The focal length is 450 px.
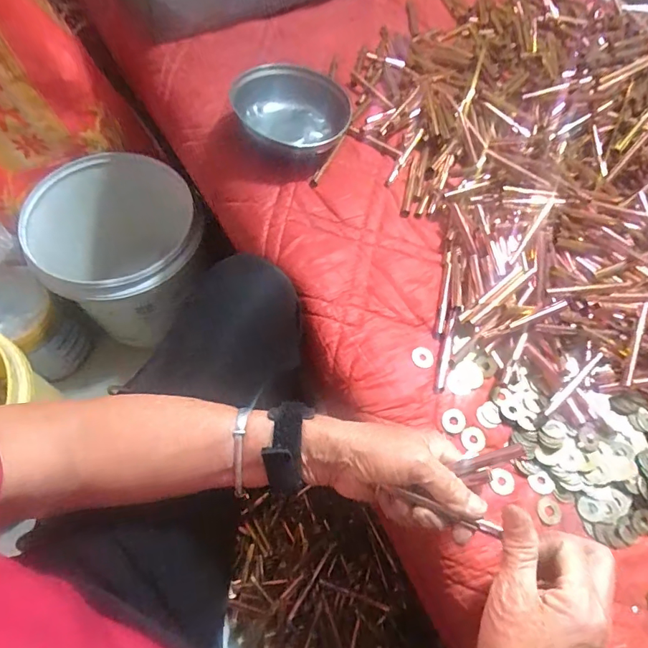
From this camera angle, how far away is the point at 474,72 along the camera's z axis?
2.065 ft

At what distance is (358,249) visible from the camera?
0.509m

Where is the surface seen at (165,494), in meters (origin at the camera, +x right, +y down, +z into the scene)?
(-0.123, 0.134, 0.354)

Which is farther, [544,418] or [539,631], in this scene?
[544,418]

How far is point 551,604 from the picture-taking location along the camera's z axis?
10.51 inches

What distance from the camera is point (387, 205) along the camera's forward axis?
0.537 meters

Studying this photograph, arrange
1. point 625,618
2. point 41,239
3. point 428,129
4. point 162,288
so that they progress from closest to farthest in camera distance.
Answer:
point 625,618 < point 428,129 < point 162,288 < point 41,239

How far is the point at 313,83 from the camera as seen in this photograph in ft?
1.952

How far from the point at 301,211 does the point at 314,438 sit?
0.935 ft

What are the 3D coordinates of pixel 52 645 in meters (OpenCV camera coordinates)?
(-0.146, 0.173, 0.245)

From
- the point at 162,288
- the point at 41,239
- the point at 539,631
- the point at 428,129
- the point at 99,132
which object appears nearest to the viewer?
the point at 539,631

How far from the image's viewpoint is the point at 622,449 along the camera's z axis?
1.310ft

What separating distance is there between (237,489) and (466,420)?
0.215m

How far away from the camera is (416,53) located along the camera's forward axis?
66.6 cm

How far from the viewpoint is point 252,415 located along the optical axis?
13.80 inches

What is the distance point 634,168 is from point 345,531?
0.617m

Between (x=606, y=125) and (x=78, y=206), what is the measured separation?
0.891 m

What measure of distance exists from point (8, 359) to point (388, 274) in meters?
0.563

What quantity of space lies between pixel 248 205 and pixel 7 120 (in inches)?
18.93

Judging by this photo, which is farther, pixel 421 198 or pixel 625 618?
pixel 421 198

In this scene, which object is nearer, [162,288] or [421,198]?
[421,198]

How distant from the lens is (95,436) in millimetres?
319

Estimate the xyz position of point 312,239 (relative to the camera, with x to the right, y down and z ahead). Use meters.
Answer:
(-0.012, -0.095, 0.504)
